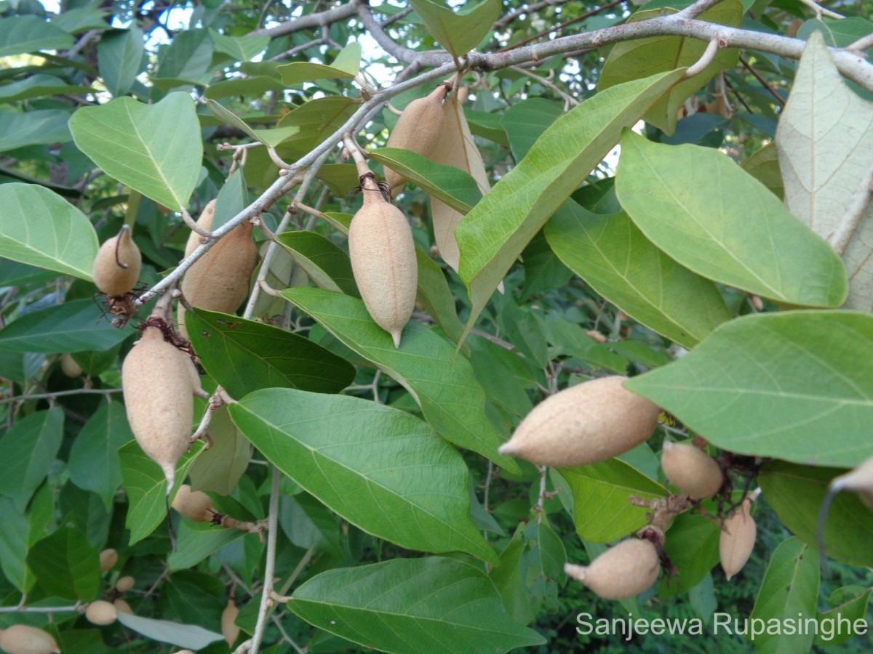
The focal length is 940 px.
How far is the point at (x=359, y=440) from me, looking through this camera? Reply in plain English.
27.8 cm or so.
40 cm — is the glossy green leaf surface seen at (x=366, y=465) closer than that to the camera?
Yes
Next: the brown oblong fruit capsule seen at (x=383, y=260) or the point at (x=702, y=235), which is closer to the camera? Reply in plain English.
Closer: the point at (x=702, y=235)
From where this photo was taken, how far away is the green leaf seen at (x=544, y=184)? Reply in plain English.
About 24.7 cm from the camera.
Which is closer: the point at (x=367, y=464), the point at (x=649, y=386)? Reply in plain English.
Going with the point at (x=649, y=386).
